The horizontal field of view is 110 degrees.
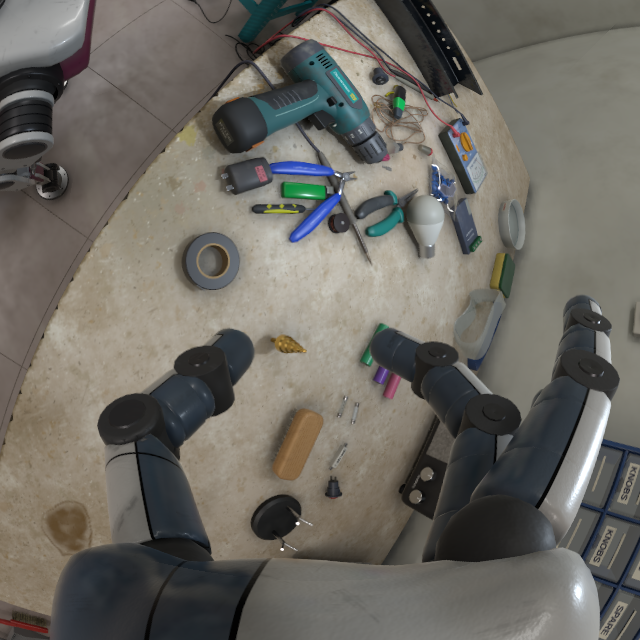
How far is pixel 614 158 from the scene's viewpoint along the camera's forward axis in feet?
2.154

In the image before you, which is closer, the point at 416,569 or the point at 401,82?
the point at 416,569

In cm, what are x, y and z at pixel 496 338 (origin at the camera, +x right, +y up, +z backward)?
(43.7, -4.6, -74.3)

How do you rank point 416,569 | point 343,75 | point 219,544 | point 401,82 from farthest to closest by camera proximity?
point 401,82
point 219,544
point 343,75
point 416,569

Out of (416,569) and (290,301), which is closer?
(416,569)

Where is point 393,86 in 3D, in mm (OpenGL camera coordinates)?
(124, 395, -456)

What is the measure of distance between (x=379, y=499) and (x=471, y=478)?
57.8 centimetres

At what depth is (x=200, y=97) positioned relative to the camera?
0.835 meters

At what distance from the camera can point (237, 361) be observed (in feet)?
0.398

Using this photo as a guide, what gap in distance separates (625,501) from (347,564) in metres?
0.542

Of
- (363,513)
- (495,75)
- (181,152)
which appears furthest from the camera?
(495,75)

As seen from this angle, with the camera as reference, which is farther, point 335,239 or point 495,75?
point 495,75

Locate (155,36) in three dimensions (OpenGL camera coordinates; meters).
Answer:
(-0.526, 0.907, -0.693)

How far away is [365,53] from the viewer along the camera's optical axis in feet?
1.356

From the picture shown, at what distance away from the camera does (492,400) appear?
8.7 cm

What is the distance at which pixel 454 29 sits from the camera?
1.438 m

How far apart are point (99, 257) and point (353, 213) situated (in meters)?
0.318

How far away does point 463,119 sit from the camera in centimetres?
52.9

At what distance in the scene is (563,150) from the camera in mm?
822

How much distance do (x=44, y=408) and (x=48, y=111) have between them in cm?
39.9

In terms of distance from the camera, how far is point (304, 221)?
379mm

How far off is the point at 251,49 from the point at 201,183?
3.335 feet

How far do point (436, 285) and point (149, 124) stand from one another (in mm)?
892
